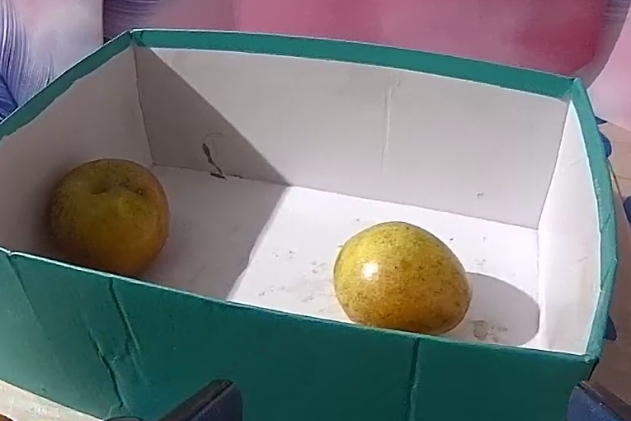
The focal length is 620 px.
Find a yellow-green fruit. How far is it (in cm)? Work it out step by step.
Position in the image: (396, 276)
Edges: (334, 266), (469, 286)
Apparent size = sqrt((469 - 334)**2 + (286 - 266)**2) = 136 px
True size ~ 6.5 cm
Depth = focal length * true size / apparent size = 620 * 6.5 / 136 = 29.6 cm
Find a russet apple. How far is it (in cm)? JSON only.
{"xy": [107, 219], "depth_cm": 29.7}
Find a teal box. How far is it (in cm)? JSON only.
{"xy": [277, 145], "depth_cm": 38.9}
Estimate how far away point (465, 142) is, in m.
0.361
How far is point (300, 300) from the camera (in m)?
0.329
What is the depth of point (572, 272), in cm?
27.4
